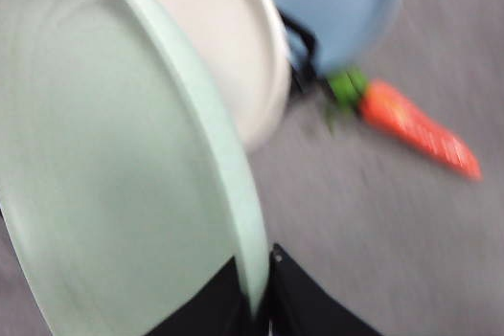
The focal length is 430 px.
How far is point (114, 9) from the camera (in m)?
0.142
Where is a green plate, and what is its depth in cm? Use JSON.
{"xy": [121, 170], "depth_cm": 16.6}
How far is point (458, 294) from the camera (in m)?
0.395
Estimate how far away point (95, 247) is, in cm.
20.2
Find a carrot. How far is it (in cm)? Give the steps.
Pixel: (380, 103)
Opposite edges: (333, 76), (477, 163)
Span in pixels = sqrt((477 - 333)**2 + (163 - 76)**2) = 168 px
Physical span ~ 17.5 cm
Distance = focal length * physical span / span in pixels = 430 * 17.5 / 168 = 44.8 cm
